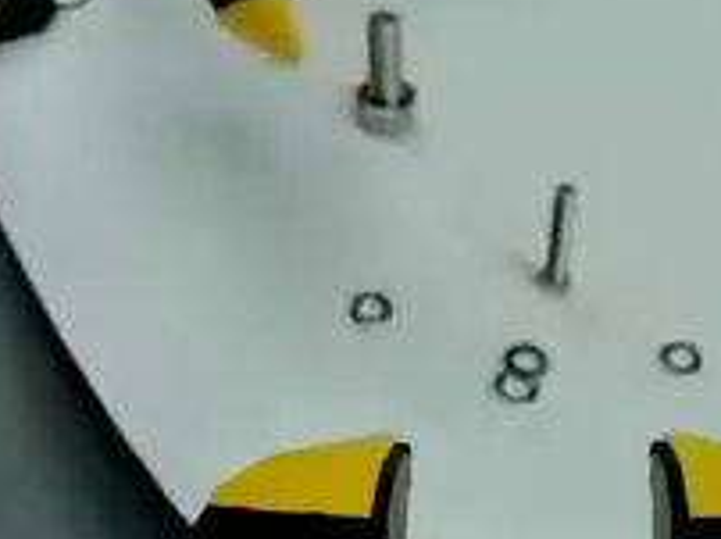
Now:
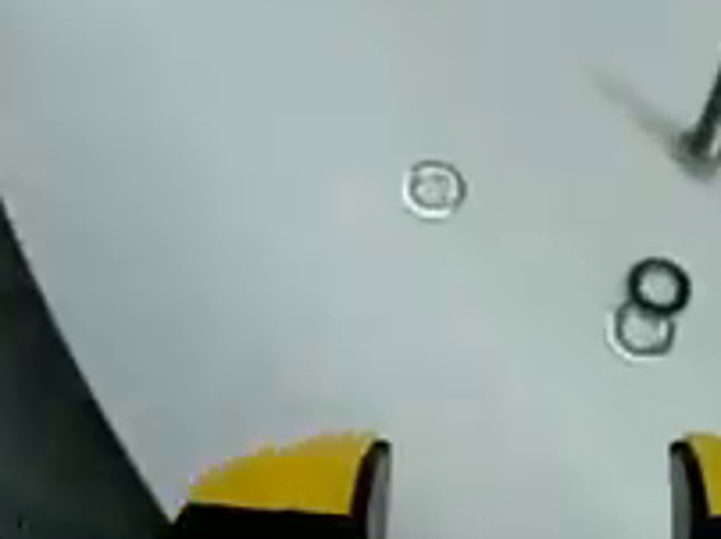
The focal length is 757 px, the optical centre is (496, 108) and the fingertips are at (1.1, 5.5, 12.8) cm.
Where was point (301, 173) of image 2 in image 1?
[275, 303]
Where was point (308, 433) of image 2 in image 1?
[328, 439]
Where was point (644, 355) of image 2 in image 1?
[519, 403]
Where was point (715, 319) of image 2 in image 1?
[567, 381]
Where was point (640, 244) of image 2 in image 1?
[512, 336]
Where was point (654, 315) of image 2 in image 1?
[524, 378]
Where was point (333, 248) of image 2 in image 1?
[300, 349]
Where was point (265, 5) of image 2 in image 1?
[244, 197]
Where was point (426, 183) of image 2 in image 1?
[363, 307]
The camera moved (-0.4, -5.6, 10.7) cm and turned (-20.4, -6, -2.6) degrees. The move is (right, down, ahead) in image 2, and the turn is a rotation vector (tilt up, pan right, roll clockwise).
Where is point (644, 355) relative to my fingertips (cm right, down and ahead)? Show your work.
In image 1: (519, 403)
Lens distortion: large, but it has little effect on this depth
Corrected for the turn = (519, 403) rotated by (20.4, 6, 2.6) degrees = (589, 123)
Disparity in y = 123 - 355 = -232 px
Pixels from centre = 123 - 108 = 15 px
Depth = (focal length · move down - pixels from centre · move ahead) / disparity = (757 · (-5.6) - 15 · 10.7) / (-232) = (-4239.2 - 160.5) / (-232) = -4399.7 / (-232) = 19.0 cm
Right of the camera ≈ 3.9 cm
Down from the camera ≈ 6.5 cm
From the fingertips = (right, down, depth) - fingertips = (3.9, 6.5, 19.0) - (1.1, 5.5, 12.8) = (2.8, 1.0, 6.2) cm
Is that point where the fingertips would close? no
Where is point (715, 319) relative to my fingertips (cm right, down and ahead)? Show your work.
In image 1: (567, 381)
Lens distortion: large, but it has little effect on this depth
Corrected for the turn = (567, 381) rotated by (20.4, 6, 2.6) degrees = (636, 107)
Disparity in y = 107 - 319 = -212 px
Pixels from centre = 107 - 108 = -1 px
Depth = (focal length · move down - pixels from centre · move ahead) / disparity = (757 · (-5.6) - (-1) · 10.7) / (-212) = (-4239.2 - (-10.7)) / (-212) = -4228.5 / (-212) = 19.9 cm
Right of the camera ≈ 6.1 cm
Down from the camera ≈ 5.9 cm
From the fingertips = (right, down, depth) - fingertips = (6.1, 5.9, 19.9) - (1.1, 5.5, 12.8) = (5.0, 0.4, 7.1) cm
Is that point where the fingertips would close? no
